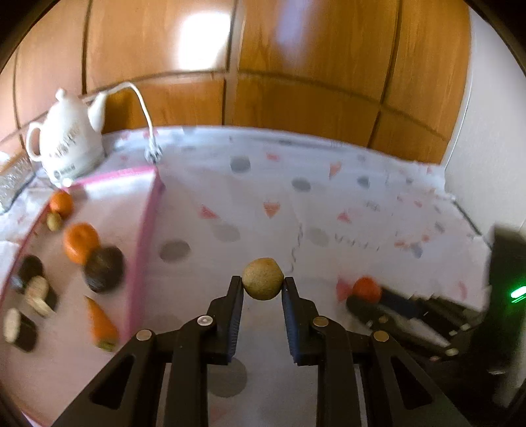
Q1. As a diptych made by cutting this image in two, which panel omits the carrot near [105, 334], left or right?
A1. right

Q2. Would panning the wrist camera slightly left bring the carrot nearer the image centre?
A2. yes

